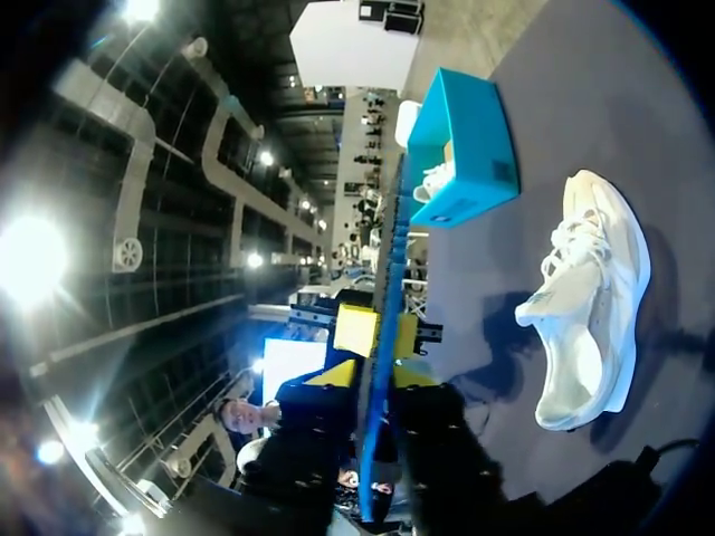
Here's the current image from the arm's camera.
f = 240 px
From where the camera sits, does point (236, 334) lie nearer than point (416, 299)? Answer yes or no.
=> no
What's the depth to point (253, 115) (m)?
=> 5.28 m
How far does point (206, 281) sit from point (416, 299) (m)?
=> 5.04 m
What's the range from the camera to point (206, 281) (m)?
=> 4.80 m
